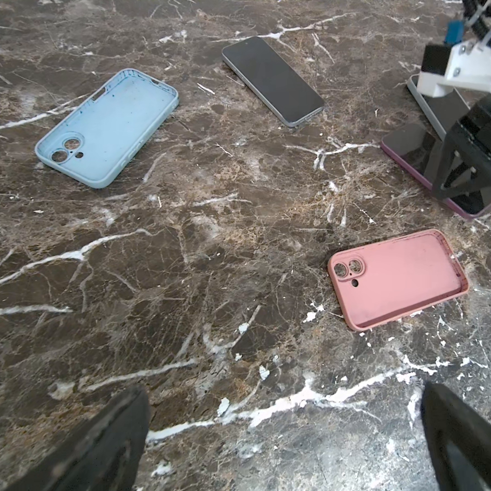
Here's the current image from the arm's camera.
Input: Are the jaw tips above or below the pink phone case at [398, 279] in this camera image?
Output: Below
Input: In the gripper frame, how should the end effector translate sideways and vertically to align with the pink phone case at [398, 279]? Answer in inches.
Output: 4.8 in right / 2.9 in down
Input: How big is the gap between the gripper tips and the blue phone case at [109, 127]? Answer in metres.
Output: 0.328 m
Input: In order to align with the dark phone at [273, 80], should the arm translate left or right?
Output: Left
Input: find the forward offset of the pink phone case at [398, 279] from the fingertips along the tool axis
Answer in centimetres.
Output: 18.3 cm
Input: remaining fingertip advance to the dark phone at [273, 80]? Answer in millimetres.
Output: 361 mm
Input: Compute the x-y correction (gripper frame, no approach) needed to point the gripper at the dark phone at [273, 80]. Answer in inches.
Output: 0.4 in left / 4.2 in up
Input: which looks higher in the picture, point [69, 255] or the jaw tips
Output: Point [69, 255]
